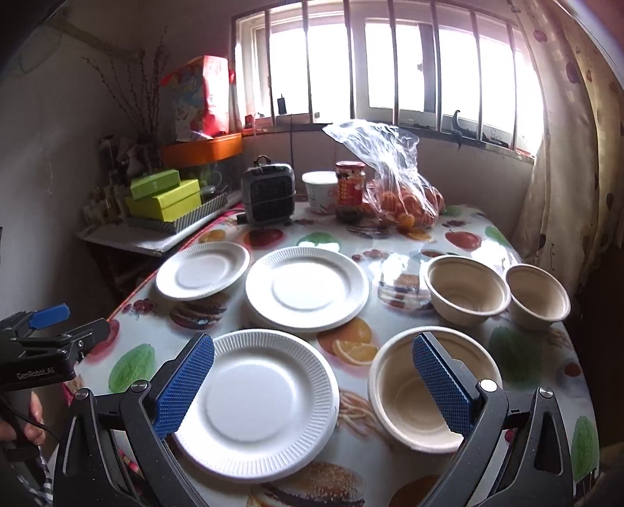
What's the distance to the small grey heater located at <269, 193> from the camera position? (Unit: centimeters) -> 49.7 centimeters
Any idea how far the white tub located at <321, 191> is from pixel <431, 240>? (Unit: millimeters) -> 274 millimeters
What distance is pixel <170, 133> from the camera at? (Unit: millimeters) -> 727 millimeters
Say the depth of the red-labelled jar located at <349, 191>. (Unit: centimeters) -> 49.6 centimeters
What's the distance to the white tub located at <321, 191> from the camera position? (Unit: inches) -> 21.5 inches
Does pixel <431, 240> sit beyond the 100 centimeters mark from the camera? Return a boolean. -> false
